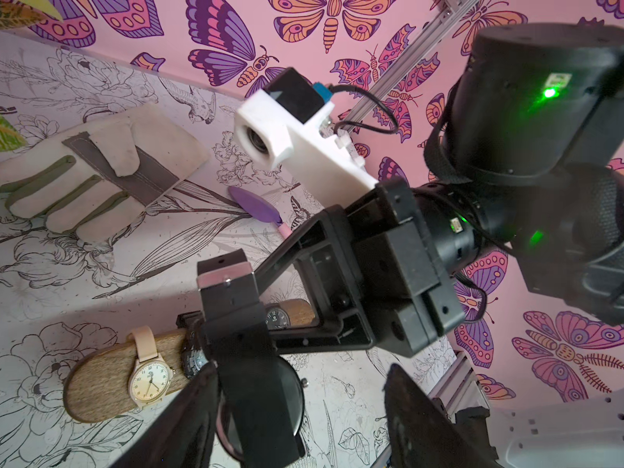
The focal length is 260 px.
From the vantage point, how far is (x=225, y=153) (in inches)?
19.85

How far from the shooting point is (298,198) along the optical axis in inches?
23.01

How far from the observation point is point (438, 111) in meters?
0.722

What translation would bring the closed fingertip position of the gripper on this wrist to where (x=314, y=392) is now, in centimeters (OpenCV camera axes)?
(0.6, 18.1, 31.4)

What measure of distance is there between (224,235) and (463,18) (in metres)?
0.766

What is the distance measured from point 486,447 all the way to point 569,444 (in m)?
0.104

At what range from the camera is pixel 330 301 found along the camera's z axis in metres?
0.133

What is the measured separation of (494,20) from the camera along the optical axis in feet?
2.030

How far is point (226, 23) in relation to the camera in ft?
1.606

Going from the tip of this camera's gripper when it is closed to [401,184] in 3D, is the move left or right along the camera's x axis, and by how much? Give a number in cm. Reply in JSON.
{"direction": "right", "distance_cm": 4.1}

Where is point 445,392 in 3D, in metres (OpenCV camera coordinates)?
(0.306, 0.340, 0.616)

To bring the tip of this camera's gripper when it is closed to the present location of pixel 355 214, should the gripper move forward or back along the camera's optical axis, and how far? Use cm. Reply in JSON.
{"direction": "forward", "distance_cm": 3.6}

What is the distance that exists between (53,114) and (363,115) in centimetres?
77.8

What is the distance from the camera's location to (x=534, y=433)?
1.123 ft

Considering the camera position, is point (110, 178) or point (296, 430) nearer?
point (296, 430)

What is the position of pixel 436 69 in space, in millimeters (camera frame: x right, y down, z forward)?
(337, -418, 714)

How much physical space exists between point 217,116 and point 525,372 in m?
0.897

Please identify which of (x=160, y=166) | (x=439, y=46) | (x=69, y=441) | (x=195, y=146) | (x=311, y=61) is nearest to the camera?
(x=69, y=441)

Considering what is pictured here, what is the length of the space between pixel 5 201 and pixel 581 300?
1.641 ft

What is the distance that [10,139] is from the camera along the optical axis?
14.7 centimetres

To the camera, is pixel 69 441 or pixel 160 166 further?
pixel 160 166

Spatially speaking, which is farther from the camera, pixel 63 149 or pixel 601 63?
pixel 63 149

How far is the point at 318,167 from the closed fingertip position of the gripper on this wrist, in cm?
10.0

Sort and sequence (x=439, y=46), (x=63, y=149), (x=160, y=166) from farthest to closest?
(x=439, y=46) → (x=160, y=166) → (x=63, y=149)

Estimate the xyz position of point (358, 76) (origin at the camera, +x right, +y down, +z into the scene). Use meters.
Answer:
(0.132, -0.426, 0.754)

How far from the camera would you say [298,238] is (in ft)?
0.424

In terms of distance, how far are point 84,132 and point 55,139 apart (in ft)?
0.113
